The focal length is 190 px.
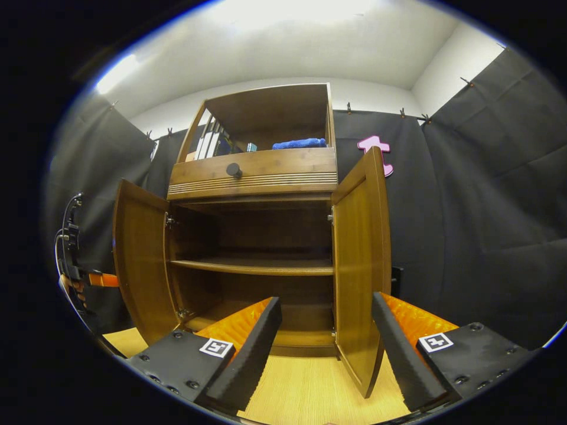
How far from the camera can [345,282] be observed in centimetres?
36.6

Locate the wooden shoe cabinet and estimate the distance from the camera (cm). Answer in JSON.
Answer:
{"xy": [256, 177], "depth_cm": 54.0}

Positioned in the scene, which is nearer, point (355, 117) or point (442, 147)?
point (442, 147)

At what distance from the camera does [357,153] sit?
977mm

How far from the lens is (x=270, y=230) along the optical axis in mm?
861

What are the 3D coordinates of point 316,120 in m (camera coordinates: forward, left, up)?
(0.918, -0.156, 0.576)

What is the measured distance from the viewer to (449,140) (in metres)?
0.737

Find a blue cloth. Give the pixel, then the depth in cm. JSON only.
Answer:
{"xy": [299, 144], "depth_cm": 57.9}

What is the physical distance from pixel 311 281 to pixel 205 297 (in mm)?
465

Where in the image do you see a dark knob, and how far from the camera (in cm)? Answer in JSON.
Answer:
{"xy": [233, 169], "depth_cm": 51.4}

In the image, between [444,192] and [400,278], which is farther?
[444,192]

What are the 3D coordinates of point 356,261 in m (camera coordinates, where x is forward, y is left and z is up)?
(0.294, -0.122, -0.096)

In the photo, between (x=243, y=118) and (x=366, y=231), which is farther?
(x=243, y=118)

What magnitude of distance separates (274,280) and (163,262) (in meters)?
0.484

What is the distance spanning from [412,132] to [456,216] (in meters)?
0.718

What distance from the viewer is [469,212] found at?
0.600 metres

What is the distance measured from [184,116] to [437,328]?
3.075m

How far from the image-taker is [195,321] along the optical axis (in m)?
0.522

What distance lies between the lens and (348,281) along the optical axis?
0.341 metres

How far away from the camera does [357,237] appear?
293mm
